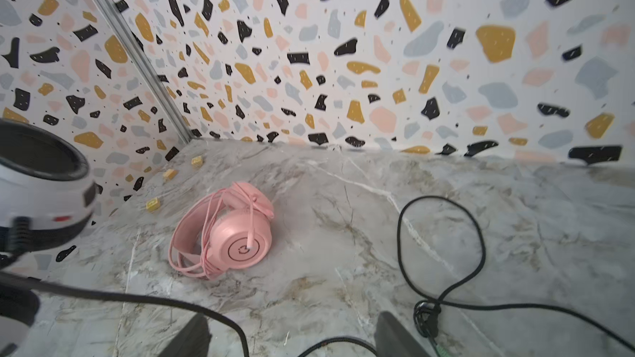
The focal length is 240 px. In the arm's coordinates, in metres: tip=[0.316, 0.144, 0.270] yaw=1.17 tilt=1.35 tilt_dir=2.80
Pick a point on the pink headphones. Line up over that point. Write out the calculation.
Pink headphones: pixel (237, 238)
Going straight down, the gripper lands: below the image
Error right in the image ≈ -0.131 m
Error up in the image ≈ 0.202 m
Image right, in the arm's axes = (cos(yaw), sin(yaw)) = (cos(1.17), sin(1.17)) = (0.390, 0.921)
Image up, in the arm's axes = (-sin(yaw), cos(yaw)) = (-0.921, 0.390)
Move = error right · image right + error up · image up = -0.131 · (0.390, 0.921) + 0.202 · (-0.921, 0.390) = (-0.237, -0.042) m
New position = tip + move = (0.316, 0.144) + (-0.237, -0.042) = (0.079, 0.102) m
Length of the move = √((-0.237)² + (-0.042)²) = 0.241 m
Lined up before the move (within 0.02 m)? 0.241 ≥ 0.02, so no
